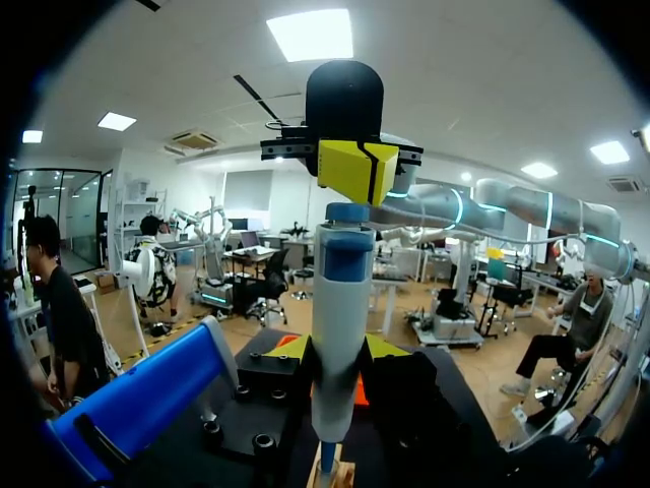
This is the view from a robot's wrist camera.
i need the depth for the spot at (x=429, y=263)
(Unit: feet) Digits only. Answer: 15.0
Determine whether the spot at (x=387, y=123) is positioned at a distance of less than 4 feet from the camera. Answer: no
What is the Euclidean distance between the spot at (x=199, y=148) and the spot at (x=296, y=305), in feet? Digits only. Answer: 11.9
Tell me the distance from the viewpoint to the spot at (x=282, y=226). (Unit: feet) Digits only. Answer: 17.6
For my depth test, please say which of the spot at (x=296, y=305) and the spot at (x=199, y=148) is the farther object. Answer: spot at (x=199, y=148)
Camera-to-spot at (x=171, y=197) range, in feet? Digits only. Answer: 12.5
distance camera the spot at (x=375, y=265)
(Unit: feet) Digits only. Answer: 6.3
